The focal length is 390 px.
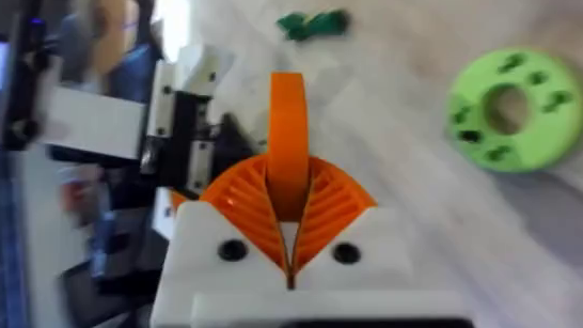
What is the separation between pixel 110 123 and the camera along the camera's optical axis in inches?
14.68

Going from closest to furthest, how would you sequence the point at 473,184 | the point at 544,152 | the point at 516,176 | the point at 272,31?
the point at 544,152 < the point at 516,176 < the point at 473,184 < the point at 272,31

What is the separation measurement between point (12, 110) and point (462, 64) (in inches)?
15.35

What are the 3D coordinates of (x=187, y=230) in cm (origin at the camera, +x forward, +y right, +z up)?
(15.6, -4.2, -2.6)

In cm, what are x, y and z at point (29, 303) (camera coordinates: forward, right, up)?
(264.1, -178.4, -95.3)

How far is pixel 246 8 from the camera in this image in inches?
23.20

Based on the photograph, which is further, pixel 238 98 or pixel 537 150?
pixel 238 98

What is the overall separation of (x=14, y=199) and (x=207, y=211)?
10.352 ft

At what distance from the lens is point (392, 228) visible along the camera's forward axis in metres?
0.147

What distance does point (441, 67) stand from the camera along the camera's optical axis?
33.6 centimetres

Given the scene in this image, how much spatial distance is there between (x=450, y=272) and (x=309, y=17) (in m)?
0.322

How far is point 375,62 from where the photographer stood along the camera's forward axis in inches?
15.50

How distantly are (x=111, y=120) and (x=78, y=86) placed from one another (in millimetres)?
2111

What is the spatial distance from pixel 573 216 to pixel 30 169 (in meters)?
3.217

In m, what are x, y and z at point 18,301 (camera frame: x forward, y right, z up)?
(2.602, -1.832, -0.926)

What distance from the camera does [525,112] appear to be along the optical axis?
28.1 cm

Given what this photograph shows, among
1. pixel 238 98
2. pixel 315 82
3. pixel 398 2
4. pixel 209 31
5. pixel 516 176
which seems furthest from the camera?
pixel 209 31

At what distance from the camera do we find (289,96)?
0.193m

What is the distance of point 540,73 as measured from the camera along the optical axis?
26.1cm

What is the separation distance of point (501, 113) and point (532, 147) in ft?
0.137

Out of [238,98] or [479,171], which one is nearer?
[479,171]

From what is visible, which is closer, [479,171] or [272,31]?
[479,171]

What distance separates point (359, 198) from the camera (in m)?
0.166
